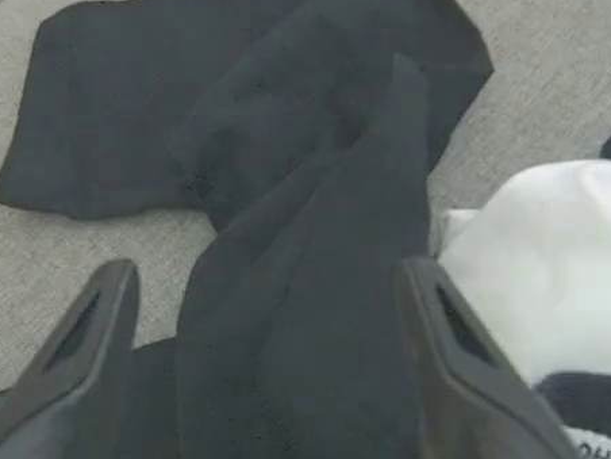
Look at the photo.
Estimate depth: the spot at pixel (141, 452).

approx. 19.1 cm

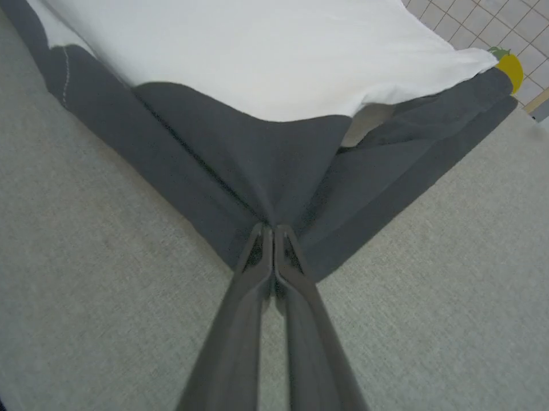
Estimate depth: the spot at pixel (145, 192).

approx. 16.1 cm

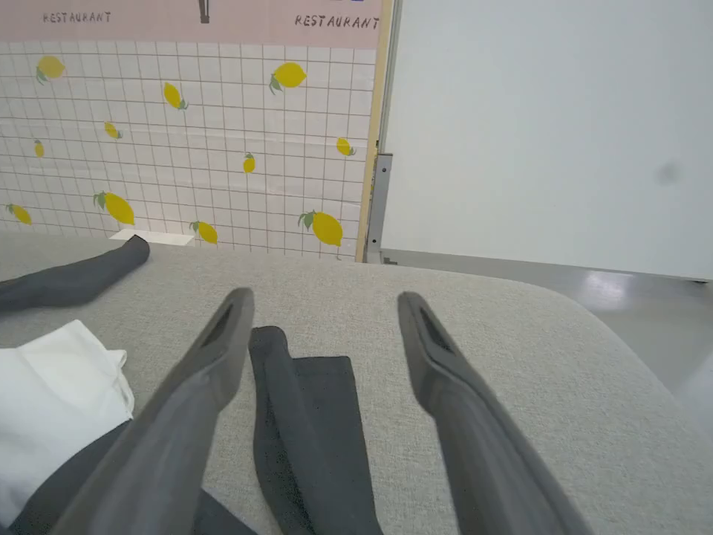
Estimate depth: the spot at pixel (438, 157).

approx. 108.4 cm

